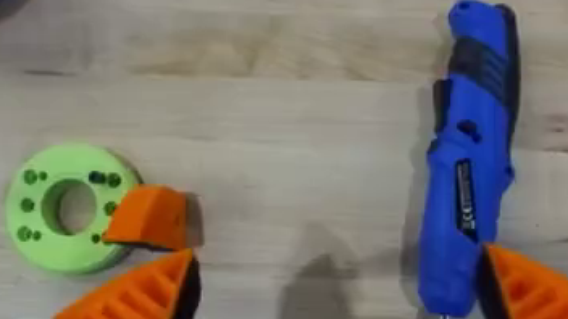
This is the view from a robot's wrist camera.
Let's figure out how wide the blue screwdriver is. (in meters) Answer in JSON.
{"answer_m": 0.051}
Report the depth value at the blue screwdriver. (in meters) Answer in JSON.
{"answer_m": 0.368}
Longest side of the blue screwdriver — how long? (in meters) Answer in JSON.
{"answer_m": 0.200}
